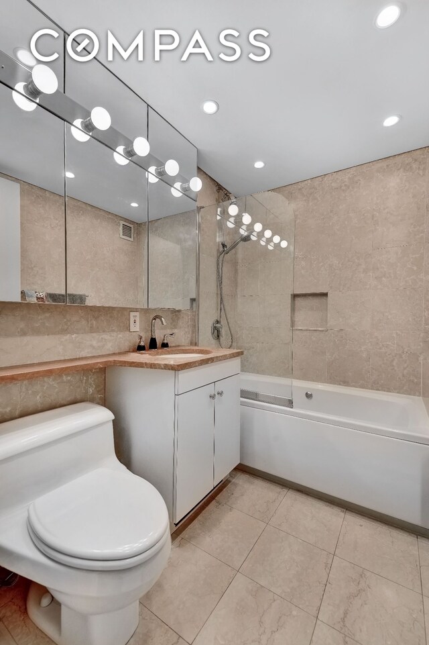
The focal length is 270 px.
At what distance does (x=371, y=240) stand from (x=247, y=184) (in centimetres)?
122

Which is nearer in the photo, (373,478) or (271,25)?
(271,25)

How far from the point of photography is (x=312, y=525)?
152 centimetres

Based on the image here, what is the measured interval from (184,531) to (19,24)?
2451 millimetres

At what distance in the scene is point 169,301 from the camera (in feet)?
6.25

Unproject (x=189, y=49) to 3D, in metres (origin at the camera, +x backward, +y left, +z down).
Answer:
(-1.29, 0.12, -1.29)

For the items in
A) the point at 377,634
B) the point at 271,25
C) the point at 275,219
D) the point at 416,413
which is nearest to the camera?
the point at 377,634

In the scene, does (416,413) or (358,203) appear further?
(358,203)

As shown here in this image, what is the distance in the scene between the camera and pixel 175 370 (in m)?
1.29

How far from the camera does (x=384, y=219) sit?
222 cm

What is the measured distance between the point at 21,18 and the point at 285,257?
6.25 feet

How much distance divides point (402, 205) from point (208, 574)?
272 centimetres

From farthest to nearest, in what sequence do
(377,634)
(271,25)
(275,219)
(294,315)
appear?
1. (294,315)
2. (275,219)
3. (271,25)
4. (377,634)

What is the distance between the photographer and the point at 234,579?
3.92 feet

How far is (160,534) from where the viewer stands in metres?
0.86

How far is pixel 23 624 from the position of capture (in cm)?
101

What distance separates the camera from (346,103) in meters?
1.60

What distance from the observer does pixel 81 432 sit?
1206 millimetres

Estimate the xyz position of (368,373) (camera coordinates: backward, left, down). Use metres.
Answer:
(-2.29, -1.29, 0.43)

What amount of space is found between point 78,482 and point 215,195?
7.85ft

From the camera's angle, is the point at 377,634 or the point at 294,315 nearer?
the point at 377,634

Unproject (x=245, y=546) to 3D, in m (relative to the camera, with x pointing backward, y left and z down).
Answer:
(-1.38, -0.16, 1.14)

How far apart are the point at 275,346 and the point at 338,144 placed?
1.58 m
